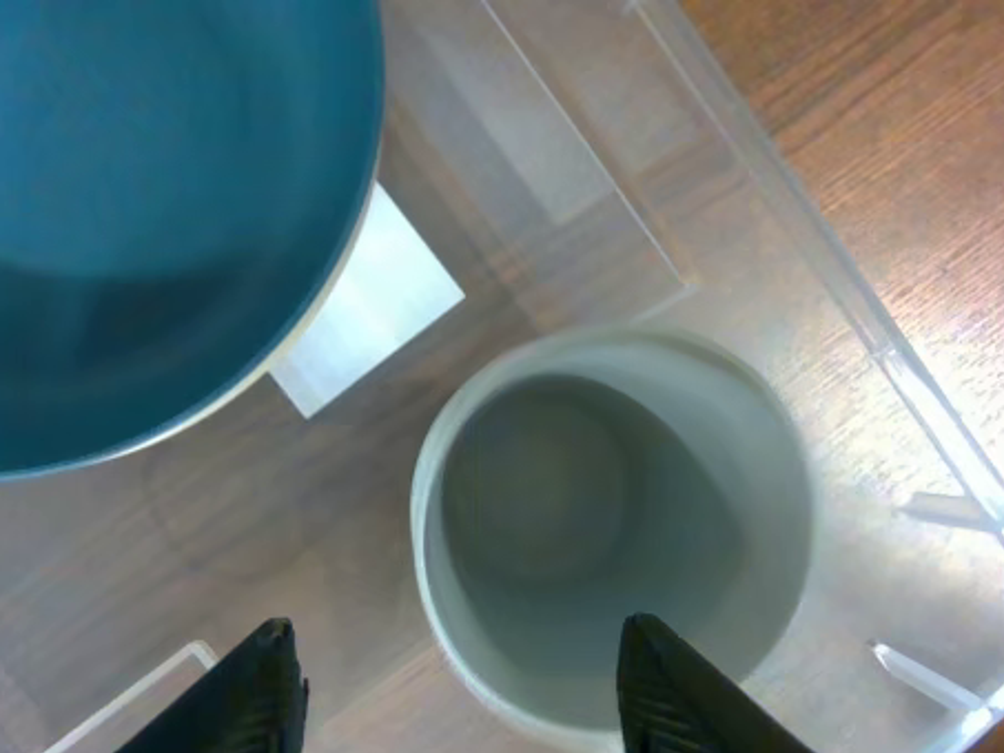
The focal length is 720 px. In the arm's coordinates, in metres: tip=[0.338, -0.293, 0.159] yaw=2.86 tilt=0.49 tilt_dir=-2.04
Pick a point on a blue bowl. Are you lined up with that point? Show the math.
Blue bowl: pixel (63, 176)
Going straight down, the gripper lands at: (419, 504)
Offset right in the picture ≈ -0.118 m
Offset up in the picture ≈ 0.108 m
Picture right, in the arm's axes = (cos(yaw), sin(yaw)) = (cos(2.86), sin(2.86)) = (-0.961, 0.278)
Picture up, in the arm's axes = (-sin(yaw), cos(yaw)) = (-0.278, -0.961)
Move = offset right * picture right + offset up * picture up = -0.118 * (-0.961, 0.278) + 0.108 * (-0.278, -0.961) = (0.083, -0.137) m
New position = tip + move = (0.338, -0.293) + (0.083, -0.137) = (0.421, -0.430) m
Length of the move = sqrt(0.083^2 + (-0.137)^2) = 0.160 m
Lined up (within 0.02 m)? 0.160 >= 0.02, so no
